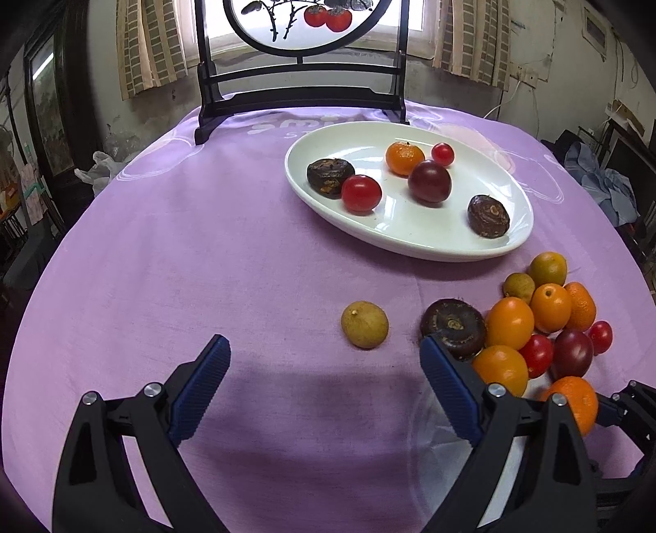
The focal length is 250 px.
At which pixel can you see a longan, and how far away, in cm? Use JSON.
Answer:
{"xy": [364, 324], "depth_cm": 13.0}

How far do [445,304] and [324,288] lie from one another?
0.08 m

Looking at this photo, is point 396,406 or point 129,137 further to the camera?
point 129,137

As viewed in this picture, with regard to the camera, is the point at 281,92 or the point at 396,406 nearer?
the point at 396,406

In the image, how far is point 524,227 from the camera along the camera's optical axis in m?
0.17

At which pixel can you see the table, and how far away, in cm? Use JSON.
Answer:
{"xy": [204, 245], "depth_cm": 18.9}

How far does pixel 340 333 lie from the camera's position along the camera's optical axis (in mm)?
146

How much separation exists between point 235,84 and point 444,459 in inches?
47.69

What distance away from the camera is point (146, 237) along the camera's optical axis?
0.20 metres

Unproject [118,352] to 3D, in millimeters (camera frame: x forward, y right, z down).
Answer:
(127, -146, 59)

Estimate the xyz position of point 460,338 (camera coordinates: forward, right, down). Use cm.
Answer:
(12.3, 7.6, 3.9)

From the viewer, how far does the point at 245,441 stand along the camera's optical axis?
105mm

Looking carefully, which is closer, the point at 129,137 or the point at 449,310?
the point at 449,310

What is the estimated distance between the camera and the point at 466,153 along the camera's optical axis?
0.27 meters

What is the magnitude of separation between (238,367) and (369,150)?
0.909ft

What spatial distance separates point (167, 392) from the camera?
2.61 inches

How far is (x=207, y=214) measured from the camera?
8.40 inches

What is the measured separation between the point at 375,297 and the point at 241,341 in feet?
0.29

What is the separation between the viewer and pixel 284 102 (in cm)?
37.2
